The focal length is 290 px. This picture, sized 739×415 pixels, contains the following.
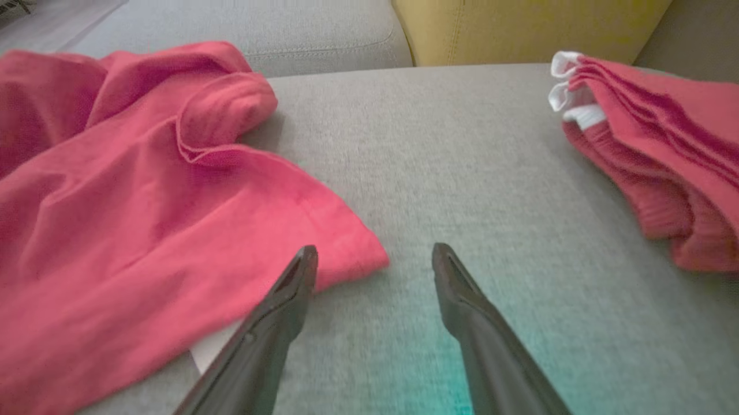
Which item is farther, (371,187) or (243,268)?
(371,187)

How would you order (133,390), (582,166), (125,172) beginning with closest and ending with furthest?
1. (133,390)
2. (125,172)
3. (582,166)

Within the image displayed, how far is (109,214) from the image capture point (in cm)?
12.7

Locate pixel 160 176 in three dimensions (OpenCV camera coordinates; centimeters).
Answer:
(-9.7, -2.5, 13.0)

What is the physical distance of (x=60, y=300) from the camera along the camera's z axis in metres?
0.11

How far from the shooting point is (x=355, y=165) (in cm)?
16.8

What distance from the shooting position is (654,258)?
0.13m

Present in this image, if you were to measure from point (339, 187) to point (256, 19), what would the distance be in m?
0.40

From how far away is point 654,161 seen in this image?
11.5 cm

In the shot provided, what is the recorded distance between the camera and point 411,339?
111 millimetres

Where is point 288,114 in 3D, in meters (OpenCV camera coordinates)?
(-0.059, -0.084, 0.205)

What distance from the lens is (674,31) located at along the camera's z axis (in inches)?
13.26

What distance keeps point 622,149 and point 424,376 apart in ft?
0.45

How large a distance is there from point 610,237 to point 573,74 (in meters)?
0.09

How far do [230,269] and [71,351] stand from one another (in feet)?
0.20

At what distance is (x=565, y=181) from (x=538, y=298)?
0.08 m

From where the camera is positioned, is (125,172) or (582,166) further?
(582,166)

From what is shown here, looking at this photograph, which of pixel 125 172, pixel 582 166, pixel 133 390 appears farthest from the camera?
pixel 582 166

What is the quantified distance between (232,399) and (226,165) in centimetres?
11.7

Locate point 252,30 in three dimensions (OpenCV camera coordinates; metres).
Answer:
(-0.166, -0.283, 0.392)

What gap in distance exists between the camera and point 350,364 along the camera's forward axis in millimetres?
106

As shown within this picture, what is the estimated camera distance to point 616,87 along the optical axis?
0.13 m

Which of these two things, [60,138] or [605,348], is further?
[60,138]
